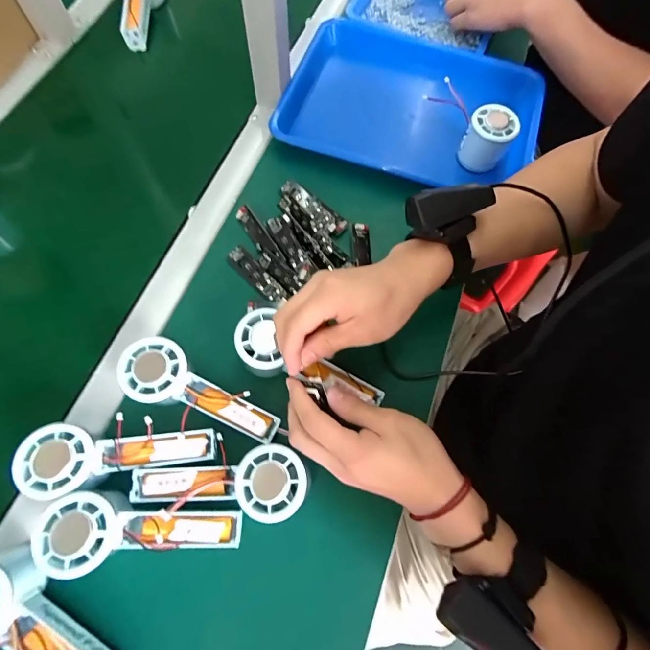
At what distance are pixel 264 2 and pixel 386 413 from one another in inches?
18.31

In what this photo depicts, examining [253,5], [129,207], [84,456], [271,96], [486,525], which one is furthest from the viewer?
[129,207]

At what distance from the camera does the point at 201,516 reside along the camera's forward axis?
316 mm

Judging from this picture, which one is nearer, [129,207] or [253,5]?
[253,5]

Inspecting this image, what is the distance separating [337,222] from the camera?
1.471 feet

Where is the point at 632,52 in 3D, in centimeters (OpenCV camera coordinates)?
(37.3, -33.1, 45.4)

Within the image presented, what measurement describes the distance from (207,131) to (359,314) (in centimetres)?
73.4

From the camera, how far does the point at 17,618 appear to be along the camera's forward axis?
0.287m

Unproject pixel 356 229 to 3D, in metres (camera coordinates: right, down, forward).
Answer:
(0.038, -0.115, 0.450)

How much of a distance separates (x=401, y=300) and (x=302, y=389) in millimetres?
110

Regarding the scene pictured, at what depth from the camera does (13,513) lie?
1.106 feet

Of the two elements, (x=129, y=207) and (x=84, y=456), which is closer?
(x=84, y=456)

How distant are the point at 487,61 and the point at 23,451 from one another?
2.369 feet

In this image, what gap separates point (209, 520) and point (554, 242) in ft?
1.349

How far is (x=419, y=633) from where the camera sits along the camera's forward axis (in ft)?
1.589

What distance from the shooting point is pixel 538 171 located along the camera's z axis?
354 millimetres

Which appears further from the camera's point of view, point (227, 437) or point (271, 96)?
point (271, 96)

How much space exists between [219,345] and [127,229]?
0.641m

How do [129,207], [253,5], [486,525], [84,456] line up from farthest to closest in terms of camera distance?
[129,207] → [253,5] → [84,456] → [486,525]

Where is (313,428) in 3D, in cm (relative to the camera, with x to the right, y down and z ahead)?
(-0.9, 8.2, 29.6)

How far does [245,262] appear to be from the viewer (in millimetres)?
431

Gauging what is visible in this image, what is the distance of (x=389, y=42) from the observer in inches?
22.38

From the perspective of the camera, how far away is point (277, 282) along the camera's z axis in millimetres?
425
